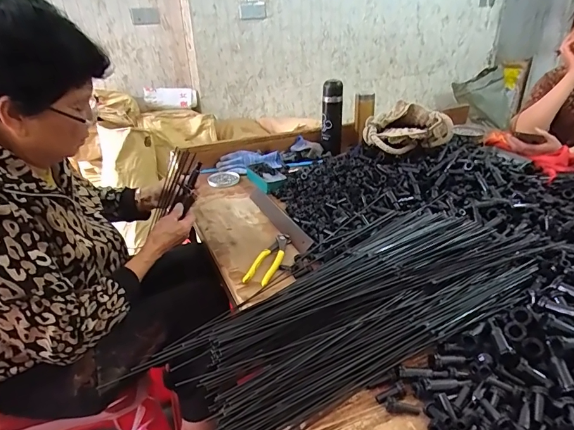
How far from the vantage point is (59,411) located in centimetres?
72.0

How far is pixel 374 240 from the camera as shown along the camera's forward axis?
72.7 centimetres

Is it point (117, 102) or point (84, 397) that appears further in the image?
point (117, 102)

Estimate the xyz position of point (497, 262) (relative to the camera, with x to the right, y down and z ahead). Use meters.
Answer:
(0.343, 0.078, 0.640)

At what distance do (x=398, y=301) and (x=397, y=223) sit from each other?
0.222 meters

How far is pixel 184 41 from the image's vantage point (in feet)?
8.564

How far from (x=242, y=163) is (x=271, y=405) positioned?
2.680 feet

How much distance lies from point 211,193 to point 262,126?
5.337 feet

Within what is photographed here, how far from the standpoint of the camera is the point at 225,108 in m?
2.645

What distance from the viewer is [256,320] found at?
554 mm

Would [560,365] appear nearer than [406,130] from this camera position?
Yes

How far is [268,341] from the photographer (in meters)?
0.533

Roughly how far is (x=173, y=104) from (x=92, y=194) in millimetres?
1739

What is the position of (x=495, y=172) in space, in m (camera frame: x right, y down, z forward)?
(0.492, -0.100, 0.926)

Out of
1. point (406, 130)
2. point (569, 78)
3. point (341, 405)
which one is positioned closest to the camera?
point (341, 405)

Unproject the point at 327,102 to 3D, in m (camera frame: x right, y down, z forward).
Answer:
(0.124, -0.341, 1.189)

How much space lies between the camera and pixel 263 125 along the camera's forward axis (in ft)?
8.571

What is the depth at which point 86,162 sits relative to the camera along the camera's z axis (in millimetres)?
2060

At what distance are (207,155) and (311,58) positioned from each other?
1862 mm

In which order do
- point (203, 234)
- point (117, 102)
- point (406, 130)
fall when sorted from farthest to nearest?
point (117, 102), point (406, 130), point (203, 234)

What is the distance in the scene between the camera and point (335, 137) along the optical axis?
1235mm

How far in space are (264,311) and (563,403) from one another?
1.233 feet

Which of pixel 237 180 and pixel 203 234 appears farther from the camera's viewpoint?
pixel 237 180
